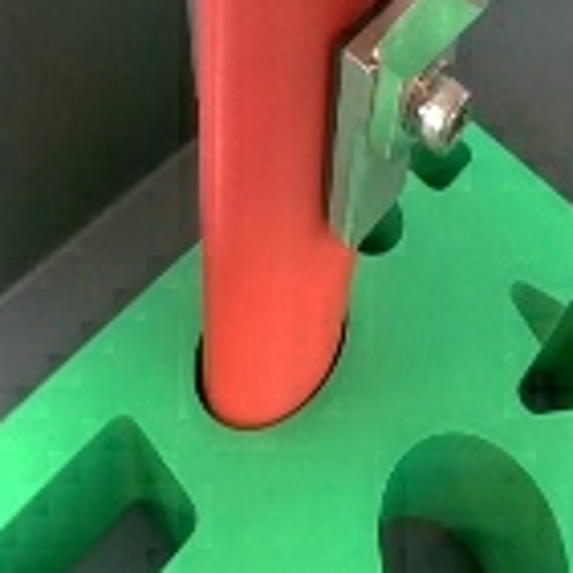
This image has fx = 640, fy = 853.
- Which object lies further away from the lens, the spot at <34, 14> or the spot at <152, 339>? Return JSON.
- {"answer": "spot at <34, 14>"}
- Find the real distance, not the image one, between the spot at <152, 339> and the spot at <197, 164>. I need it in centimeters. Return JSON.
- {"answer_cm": 11.5}
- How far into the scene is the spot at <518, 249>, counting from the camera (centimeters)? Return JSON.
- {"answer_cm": 22.8}
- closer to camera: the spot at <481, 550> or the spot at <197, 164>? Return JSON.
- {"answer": "spot at <481, 550>"}
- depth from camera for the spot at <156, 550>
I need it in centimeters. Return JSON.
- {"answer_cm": 21.6}
